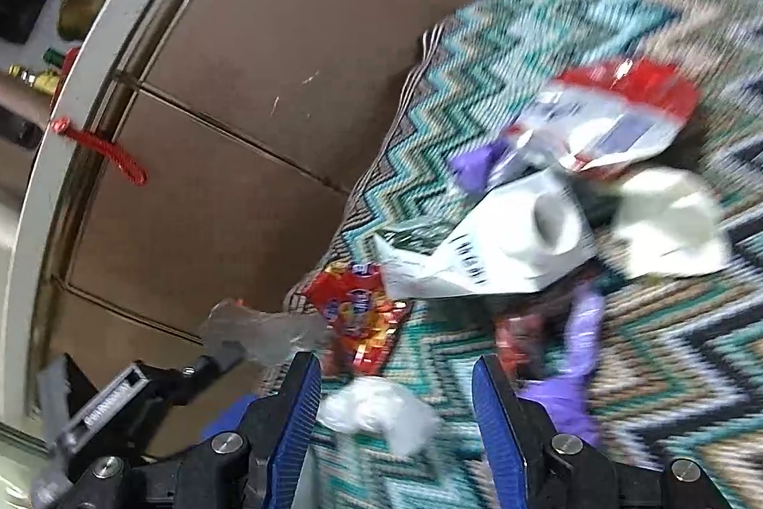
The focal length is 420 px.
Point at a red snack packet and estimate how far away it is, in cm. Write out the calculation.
Pixel: (353, 318)
Edge pixels: (337, 261), (381, 368)
Size in the image = sqrt((381 - 337)^2 + (368 - 261)^2) = 116 px
Actual size ≈ 7.9 cm
Depth = focal length * actual size / size in the image = 420 * 7.9 / 116 = 28.6 cm
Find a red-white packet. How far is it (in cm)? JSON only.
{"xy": [609, 116], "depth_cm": 16.4}
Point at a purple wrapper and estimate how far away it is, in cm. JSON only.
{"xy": [582, 359], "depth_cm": 16.4}
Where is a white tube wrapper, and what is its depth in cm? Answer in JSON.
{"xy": [508, 244], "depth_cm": 15.9}
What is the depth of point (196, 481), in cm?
6.3
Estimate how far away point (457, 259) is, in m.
0.18
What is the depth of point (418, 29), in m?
0.44
